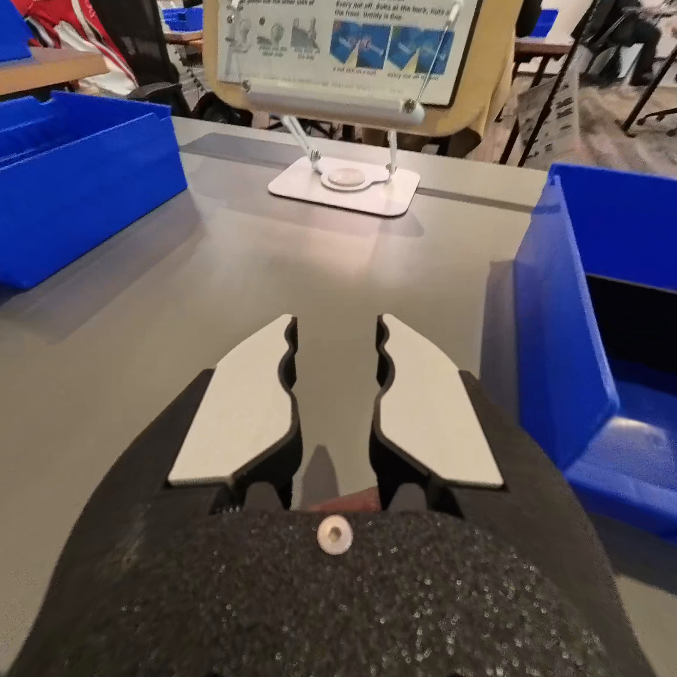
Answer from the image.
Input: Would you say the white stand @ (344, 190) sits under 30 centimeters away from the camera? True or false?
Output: false
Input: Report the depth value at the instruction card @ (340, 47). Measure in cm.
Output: 30.6 centimeters
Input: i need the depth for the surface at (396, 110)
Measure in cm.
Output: 29.7 centimeters
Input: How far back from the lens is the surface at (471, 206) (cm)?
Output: 43.6 centimeters
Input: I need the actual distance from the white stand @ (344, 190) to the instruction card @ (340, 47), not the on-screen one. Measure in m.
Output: 0.163 meters
